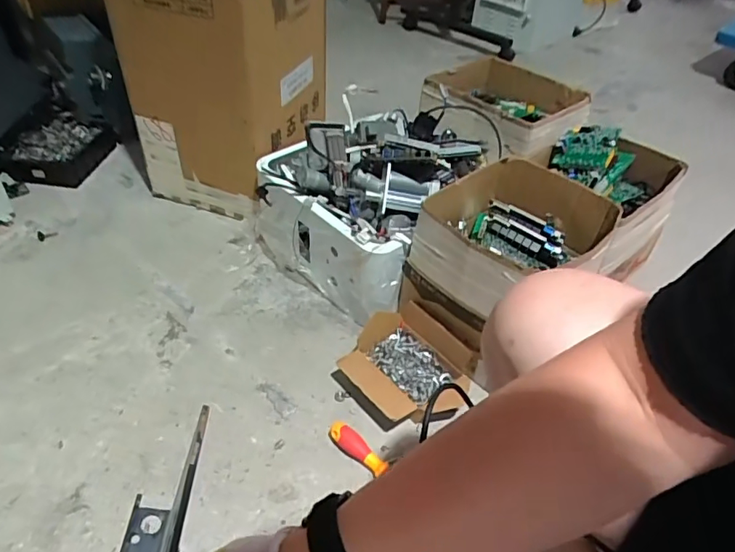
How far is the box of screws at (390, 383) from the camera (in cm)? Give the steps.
Edge pixels: (361, 331), (454, 414)
Actual size ≈ 21.7 cm
Apparent size = sqrt((454 - 361)^2 + (414 - 331)^2) = 125 px
Focal length ≈ 530 px
Distance from the camera = focal length * actual size / apparent size = 530 * 21.7 / 125 = 92.0 cm
